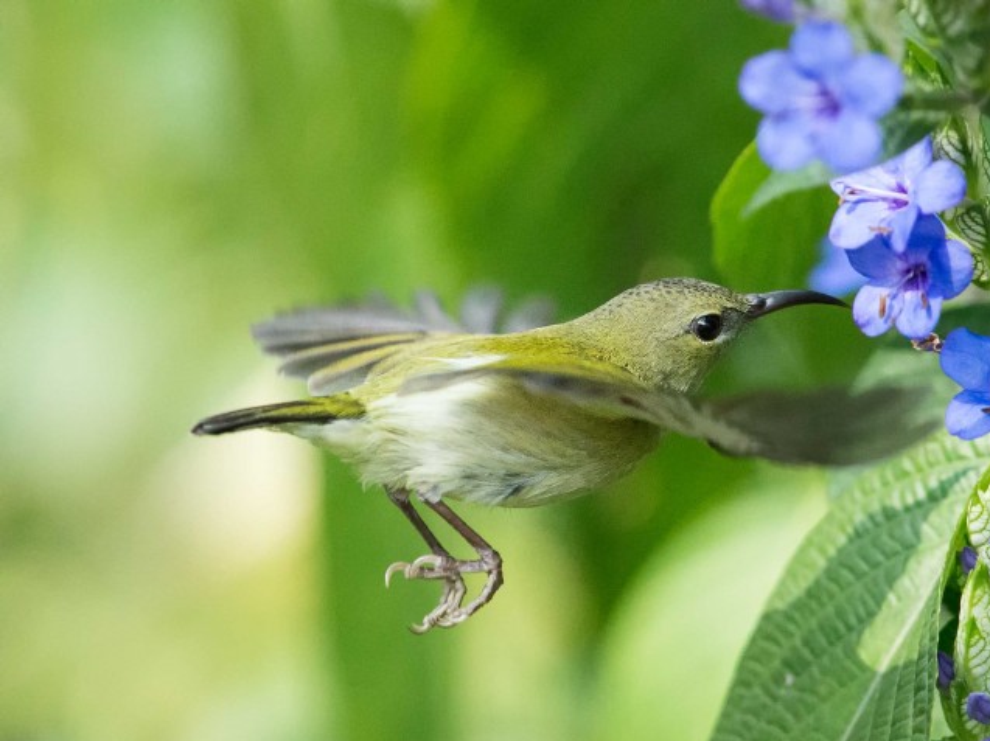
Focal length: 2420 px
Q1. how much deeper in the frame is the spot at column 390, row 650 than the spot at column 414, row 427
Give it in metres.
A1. 0.094

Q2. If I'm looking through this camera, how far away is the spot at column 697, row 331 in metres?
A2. 0.344

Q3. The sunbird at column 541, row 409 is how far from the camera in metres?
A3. 0.335

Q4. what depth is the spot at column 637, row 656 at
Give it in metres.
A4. 0.402

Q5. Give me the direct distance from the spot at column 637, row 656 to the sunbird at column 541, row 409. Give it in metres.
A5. 0.080

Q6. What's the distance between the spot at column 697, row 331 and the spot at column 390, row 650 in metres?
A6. 0.118

